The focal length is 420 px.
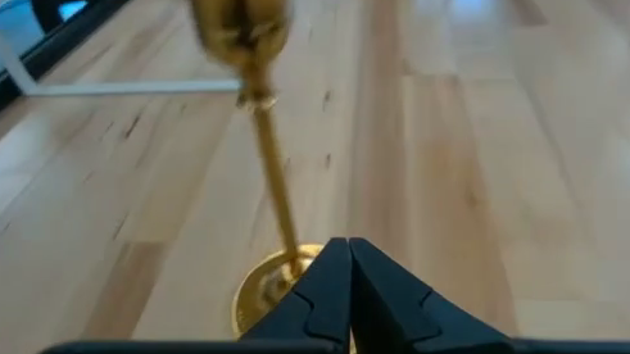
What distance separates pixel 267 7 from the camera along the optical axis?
0.09m

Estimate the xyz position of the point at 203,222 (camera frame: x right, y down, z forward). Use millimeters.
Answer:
(-67, 28, 250)

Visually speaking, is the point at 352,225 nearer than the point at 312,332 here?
No

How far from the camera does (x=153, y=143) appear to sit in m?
0.32

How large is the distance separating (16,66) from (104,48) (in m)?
0.10

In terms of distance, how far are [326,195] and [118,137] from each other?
0.608 feet

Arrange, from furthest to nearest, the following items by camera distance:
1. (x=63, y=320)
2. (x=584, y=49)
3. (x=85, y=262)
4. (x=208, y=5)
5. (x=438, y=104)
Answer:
(x=584, y=49), (x=438, y=104), (x=85, y=262), (x=63, y=320), (x=208, y=5)

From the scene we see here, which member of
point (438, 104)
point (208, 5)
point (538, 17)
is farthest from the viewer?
point (538, 17)

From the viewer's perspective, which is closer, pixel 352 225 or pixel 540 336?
pixel 540 336

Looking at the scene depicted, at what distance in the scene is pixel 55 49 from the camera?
0.46 meters

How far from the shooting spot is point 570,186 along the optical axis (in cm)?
23.8

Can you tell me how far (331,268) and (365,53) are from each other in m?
0.34

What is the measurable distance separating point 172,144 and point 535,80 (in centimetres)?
28.4

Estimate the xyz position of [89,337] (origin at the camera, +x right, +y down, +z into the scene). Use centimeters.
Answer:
(-11.1, 7.9, 20.0)

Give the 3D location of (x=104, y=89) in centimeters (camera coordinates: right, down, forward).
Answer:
(-20.1, -8.4, 39.5)

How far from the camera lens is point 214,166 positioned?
29.0cm

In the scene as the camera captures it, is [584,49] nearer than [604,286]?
No

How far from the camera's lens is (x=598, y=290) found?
0.19 metres

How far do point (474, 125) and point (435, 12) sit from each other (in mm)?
204

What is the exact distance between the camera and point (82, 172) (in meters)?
0.30

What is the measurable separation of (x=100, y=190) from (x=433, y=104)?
24.7cm

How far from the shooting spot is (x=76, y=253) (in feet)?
0.80

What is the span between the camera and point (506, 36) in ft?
1.25
